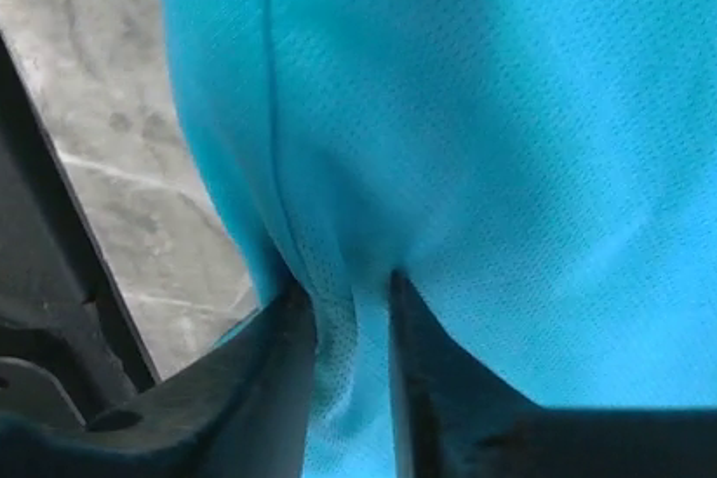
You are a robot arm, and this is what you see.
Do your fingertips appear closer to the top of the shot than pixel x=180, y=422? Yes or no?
Yes.
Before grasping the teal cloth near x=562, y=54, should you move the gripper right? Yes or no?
Yes.
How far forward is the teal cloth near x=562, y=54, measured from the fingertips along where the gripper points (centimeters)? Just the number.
0.5
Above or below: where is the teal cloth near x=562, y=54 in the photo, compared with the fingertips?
Above.
